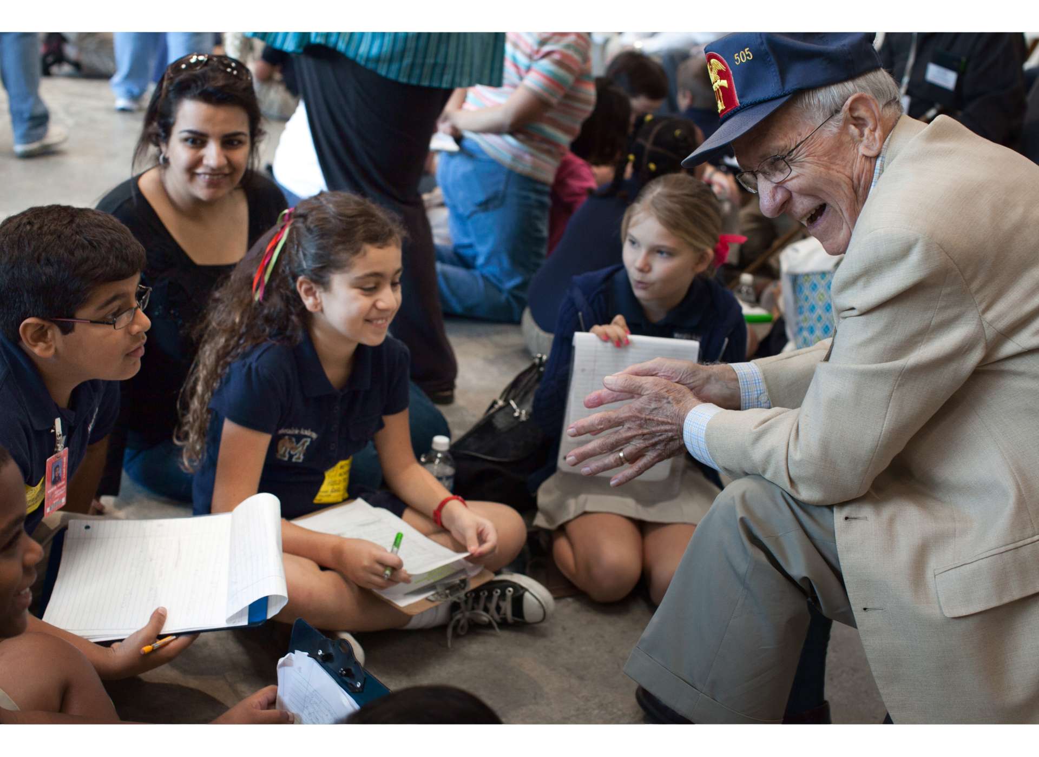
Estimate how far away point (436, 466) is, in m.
2.383
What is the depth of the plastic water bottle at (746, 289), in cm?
392.6
